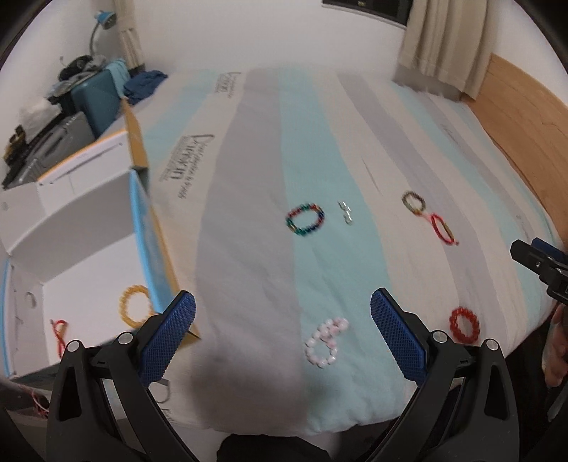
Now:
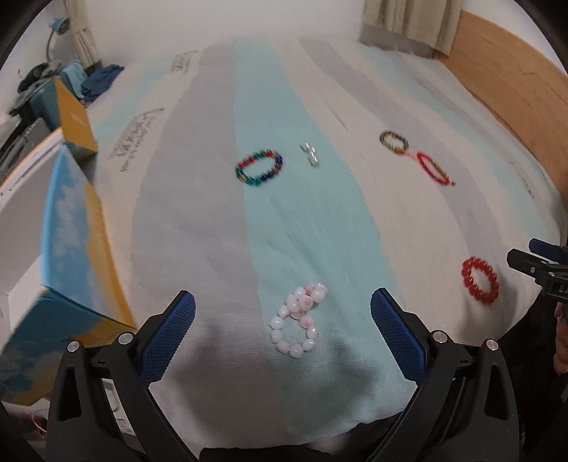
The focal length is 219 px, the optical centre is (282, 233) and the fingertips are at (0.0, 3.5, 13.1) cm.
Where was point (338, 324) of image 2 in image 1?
[354, 347]
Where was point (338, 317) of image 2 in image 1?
[354, 343]
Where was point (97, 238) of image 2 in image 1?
[165, 261]
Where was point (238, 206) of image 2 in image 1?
[288, 251]
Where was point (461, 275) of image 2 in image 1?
[449, 320]
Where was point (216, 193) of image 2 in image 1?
[270, 237]
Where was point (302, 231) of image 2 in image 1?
[335, 277]
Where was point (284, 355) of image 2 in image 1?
[314, 365]
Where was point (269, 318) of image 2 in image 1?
[306, 339]
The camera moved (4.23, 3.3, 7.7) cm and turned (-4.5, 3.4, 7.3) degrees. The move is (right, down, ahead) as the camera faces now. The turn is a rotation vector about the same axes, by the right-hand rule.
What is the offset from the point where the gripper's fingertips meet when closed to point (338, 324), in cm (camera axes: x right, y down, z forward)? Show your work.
Same point in image 1: (354, 347)
Lens distortion: too large to triangulate
Estimated depth ≈ 18.3 cm
Right of the camera ≈ 5.2 cm
Down from the camera ≈ 8.3 cm
From the fingertips = (right, down, depth) - fingertips = (5.2, 8.3, 18.3) - (0.0, 3.5, 13.1) = (5.2, 4.8, 5.2) cm
Between the fingers? no
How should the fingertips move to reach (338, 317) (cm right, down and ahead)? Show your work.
Same point in image 1: (354, 343)
Lens distortion: too large to triangulate
Estimated depth ≈ 18.6 cm
Right of the camera ≈ 5.2 cm
Down from the camera ≈ 7.7 cm
From the fingertips = (right, down, depth) - fingertips = (5.2, 7.7, 18.6) - (0.0, 3.5, 13.1) = (5.2, 4.2, 5.5) cm
Between the fingers? no
